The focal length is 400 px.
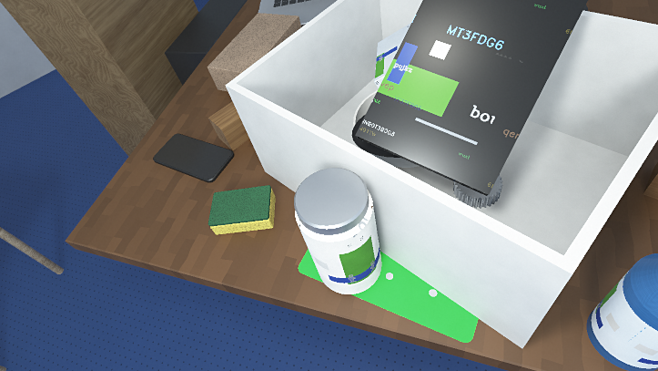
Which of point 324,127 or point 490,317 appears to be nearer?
point 490,317

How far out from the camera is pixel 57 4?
1061 millimetres

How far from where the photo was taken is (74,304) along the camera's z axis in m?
1.465

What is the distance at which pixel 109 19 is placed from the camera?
1.145 meters

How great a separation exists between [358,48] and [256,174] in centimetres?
25.6

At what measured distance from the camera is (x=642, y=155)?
326 millimetres

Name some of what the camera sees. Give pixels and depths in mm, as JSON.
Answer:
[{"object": "book", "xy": [470, 71], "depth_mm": 414}, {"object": "sponge", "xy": [242, 210], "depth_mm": 541}, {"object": "jar", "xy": [339, 229], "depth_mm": 361}]

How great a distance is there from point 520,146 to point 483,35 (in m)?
0.204

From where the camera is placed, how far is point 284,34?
752 millimetres

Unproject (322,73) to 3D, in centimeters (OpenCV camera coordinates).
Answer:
(-1.0, -16.8, 59.4)

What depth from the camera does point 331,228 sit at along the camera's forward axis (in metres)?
0.359

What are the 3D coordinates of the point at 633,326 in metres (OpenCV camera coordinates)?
(0.243, 0.113, 0.338)

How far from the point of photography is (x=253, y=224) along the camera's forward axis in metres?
0.538

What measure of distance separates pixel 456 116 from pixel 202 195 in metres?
0.390

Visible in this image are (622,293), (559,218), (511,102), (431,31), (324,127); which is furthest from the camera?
(324,127)

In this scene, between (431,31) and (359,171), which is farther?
(431,31)

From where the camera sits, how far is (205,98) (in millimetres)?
760

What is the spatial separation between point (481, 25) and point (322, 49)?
0.228 meters
